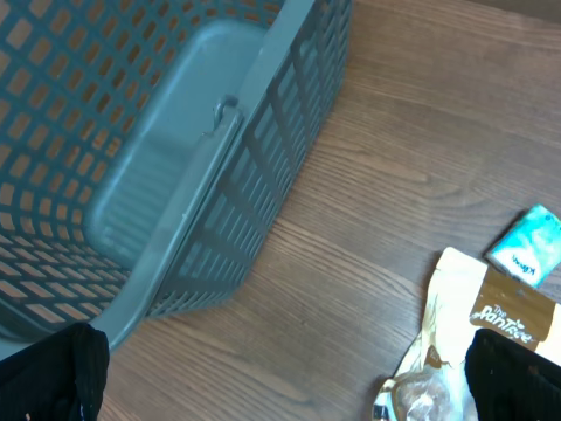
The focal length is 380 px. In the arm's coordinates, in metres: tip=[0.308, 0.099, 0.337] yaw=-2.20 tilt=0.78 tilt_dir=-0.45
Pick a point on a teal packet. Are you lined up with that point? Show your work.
Teal packet: pixel (540, 240)
Spot straight below the gripper: (333, 335)
Gap right in the image ≈ 0.211 m
Gap up in the image ≈ 0.093 m
Image right, in the arm's axes = (cos(yaw), sin(yaw)) = (cos(-2.20), sin(-2.20)) = (-0.589, -0.808)
Image up, in the arm's axes = (-sin(yaw), cos(yaw)) = (0.808, -0.589)
Move = gap right · image right + gap up · image up = 0.211 · (-0.589, -0.808) + 0.093 · (0.808, -0.589) = (-0.049, -0.225) m
Goal = tip + move = (0.308, 0.099) + (-0.049, -0.225) = (0.259, -0.126) m
Length of the move = √((-0.049)² + (-0.225)²) = 0.230 m
Lined up (within 0.02 m)? 0.230 ≥ 0.02, so no
